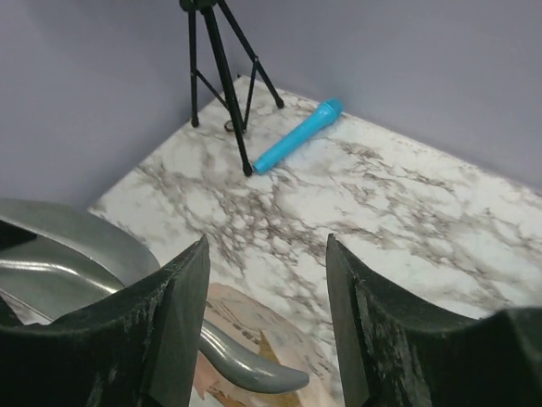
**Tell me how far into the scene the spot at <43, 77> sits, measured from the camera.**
611 mm.

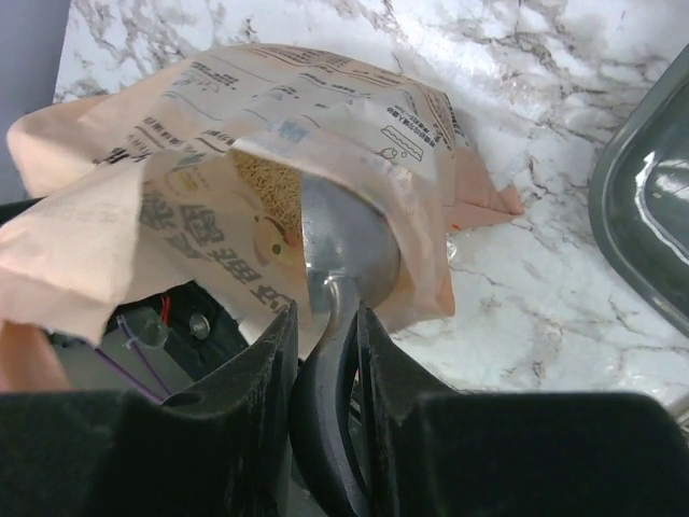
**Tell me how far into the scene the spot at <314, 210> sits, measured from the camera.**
163 mm.

